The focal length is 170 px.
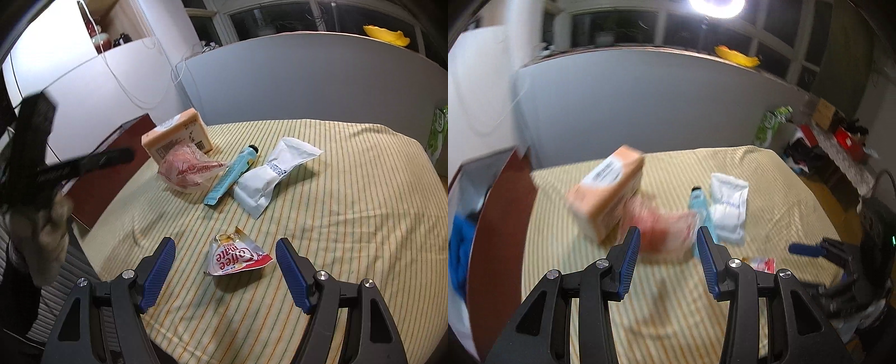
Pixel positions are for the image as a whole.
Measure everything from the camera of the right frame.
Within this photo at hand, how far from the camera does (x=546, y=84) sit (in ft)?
1.297

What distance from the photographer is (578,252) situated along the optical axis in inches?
7.64

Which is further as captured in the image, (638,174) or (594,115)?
(594,115)

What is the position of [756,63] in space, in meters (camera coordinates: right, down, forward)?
(0.413, -0.574, 0.583)

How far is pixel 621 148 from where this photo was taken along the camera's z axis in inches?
8.35

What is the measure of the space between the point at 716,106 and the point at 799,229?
597mm

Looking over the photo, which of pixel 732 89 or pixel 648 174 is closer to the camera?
pixel 648 174

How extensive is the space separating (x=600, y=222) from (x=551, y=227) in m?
0.109

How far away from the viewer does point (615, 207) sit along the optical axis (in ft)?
0.640

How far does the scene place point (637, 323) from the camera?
14.6 centimetres

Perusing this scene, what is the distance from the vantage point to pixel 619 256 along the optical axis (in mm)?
81

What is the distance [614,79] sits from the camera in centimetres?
47.9

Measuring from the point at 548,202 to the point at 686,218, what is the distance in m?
0.225

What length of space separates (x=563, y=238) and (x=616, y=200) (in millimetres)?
107

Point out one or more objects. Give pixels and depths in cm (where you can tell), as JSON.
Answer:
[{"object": "pink-red bag", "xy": [663, 232], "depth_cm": 17.8}, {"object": "orange pack", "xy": [608, 193], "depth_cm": 17.0}, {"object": "brown-walled box", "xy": [496, 224]}]

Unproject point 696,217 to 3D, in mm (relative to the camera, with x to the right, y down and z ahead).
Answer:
(35, 40, 212)

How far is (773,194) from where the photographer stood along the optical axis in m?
0.317

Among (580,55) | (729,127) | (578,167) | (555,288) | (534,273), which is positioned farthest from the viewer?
(729,127)
